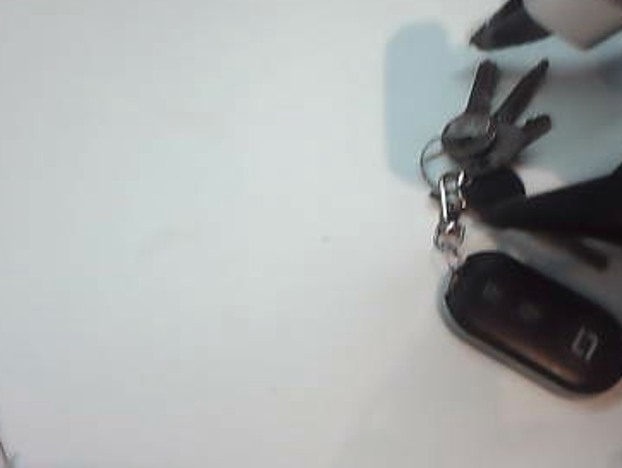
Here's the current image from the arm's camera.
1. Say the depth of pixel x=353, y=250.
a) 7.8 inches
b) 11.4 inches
b
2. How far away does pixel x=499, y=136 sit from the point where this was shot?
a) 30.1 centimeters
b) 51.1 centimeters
a
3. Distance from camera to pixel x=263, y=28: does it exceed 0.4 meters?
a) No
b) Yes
a
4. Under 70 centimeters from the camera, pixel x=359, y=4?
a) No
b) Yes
b
